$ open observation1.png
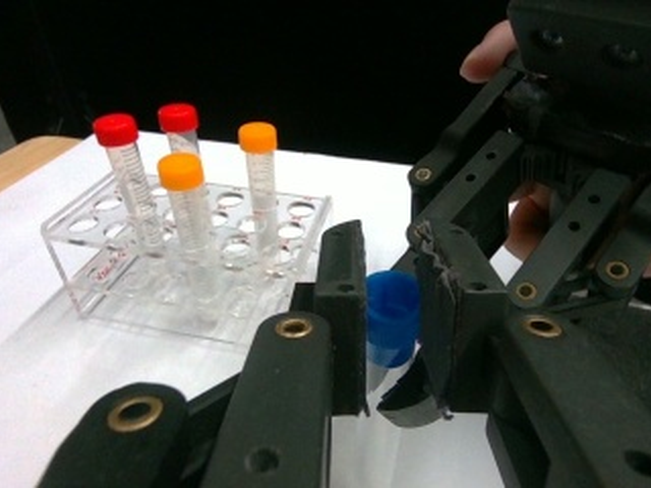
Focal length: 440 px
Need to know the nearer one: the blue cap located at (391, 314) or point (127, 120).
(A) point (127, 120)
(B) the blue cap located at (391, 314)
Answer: B
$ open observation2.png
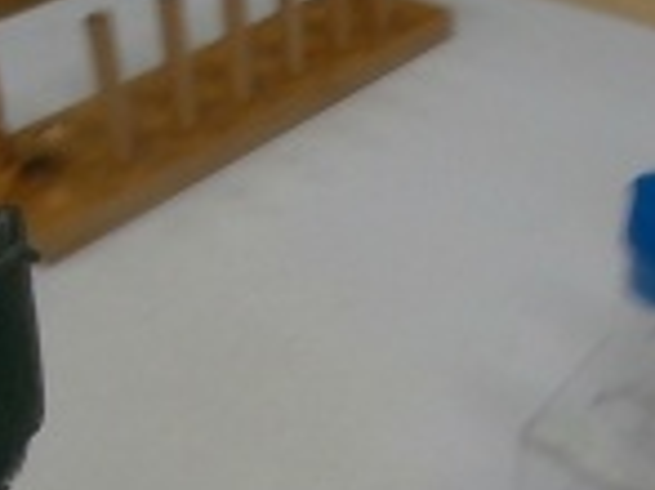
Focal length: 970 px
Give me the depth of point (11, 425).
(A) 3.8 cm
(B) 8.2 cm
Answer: B
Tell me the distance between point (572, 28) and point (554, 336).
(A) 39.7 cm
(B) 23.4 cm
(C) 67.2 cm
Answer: B
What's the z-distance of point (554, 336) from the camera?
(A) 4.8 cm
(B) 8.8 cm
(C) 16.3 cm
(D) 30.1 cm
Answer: D
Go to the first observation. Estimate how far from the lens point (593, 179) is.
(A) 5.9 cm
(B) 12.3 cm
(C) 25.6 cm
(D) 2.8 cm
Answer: B
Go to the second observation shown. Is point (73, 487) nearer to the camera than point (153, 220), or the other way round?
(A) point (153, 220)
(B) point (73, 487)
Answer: B
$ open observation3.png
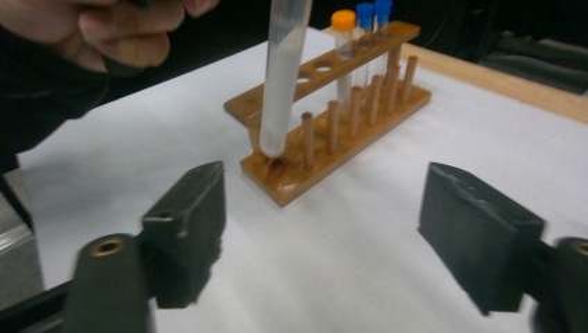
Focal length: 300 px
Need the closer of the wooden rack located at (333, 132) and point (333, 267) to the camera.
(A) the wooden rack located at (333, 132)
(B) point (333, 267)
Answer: B
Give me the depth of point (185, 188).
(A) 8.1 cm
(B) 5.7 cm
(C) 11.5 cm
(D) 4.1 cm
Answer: A
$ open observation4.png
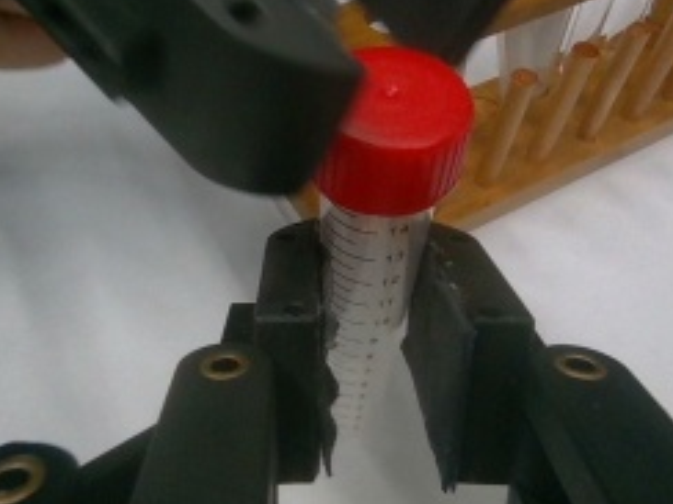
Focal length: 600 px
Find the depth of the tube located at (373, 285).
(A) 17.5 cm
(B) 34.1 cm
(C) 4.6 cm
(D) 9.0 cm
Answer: D
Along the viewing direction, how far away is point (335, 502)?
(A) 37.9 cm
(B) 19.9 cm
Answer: B
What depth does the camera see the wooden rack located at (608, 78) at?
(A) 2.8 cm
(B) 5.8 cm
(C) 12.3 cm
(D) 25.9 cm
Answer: D
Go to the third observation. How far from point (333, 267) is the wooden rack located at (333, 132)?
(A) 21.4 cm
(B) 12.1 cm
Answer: B
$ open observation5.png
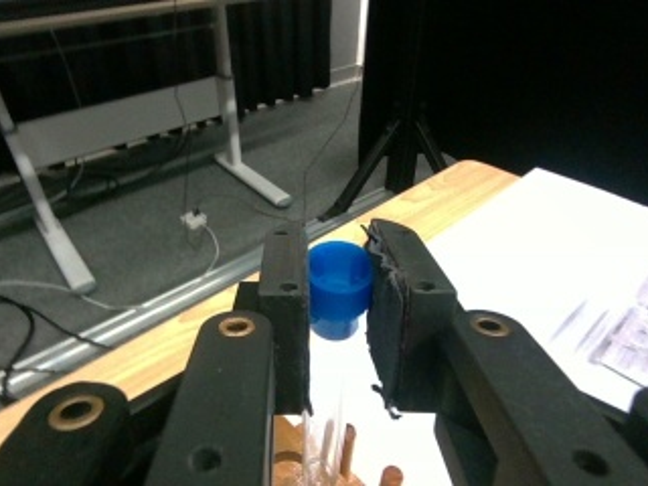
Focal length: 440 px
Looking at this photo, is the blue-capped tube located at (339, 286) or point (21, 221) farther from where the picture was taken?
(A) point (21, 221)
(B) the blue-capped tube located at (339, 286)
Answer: A
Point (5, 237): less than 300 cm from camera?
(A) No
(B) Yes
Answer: B
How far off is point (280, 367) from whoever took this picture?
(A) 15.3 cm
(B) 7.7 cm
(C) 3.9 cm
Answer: B
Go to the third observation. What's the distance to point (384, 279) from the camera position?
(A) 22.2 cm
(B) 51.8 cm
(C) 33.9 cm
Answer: A
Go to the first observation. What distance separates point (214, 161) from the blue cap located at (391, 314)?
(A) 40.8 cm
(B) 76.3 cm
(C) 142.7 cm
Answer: A
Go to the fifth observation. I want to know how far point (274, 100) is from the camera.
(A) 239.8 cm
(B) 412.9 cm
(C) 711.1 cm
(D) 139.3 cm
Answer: A
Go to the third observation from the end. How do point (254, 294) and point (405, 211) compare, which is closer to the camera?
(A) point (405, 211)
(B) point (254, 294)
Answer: B
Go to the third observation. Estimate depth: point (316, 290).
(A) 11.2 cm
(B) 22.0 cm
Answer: B
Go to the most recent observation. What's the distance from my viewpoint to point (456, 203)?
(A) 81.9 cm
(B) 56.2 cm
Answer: B
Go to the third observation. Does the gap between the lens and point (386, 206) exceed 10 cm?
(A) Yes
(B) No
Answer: A
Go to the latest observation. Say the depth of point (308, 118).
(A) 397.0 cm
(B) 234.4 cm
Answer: B
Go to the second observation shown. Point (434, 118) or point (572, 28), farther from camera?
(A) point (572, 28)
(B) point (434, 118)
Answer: A
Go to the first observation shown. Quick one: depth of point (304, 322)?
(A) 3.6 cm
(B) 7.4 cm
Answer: B
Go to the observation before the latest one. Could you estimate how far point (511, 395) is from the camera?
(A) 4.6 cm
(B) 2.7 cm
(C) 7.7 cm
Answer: C
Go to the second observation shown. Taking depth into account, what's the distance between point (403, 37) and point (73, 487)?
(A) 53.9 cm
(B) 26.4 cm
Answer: B
